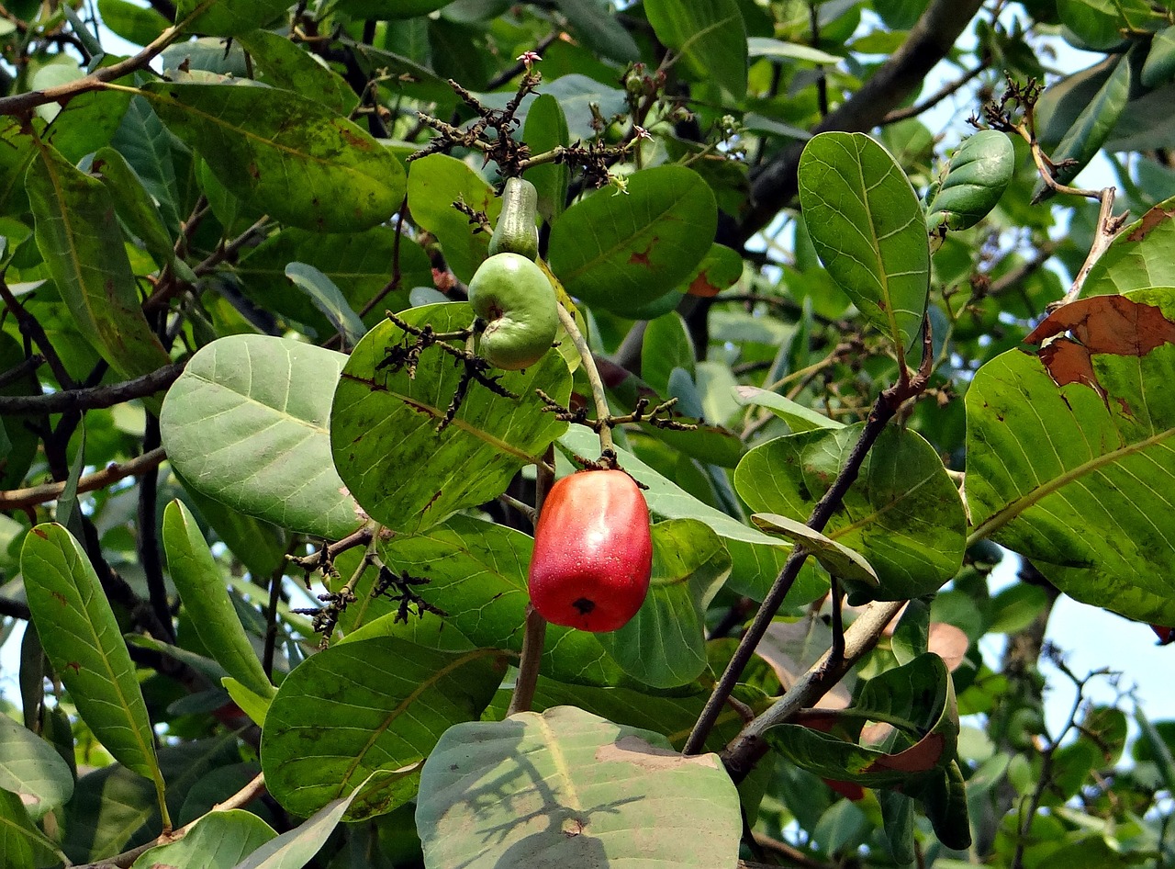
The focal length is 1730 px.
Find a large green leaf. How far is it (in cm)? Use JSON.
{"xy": [88, 648], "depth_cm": 68.6}
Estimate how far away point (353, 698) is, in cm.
67.1
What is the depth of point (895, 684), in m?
0.659
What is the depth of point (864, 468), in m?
0.627
